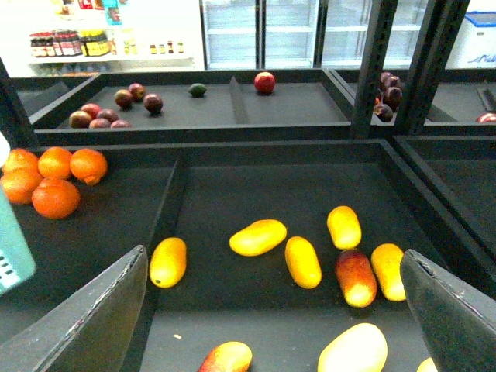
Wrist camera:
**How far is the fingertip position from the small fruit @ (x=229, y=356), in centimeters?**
40.5 centimeters

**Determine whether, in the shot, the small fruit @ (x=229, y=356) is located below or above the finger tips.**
below

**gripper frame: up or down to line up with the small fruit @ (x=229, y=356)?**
down

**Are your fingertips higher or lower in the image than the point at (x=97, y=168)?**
lower

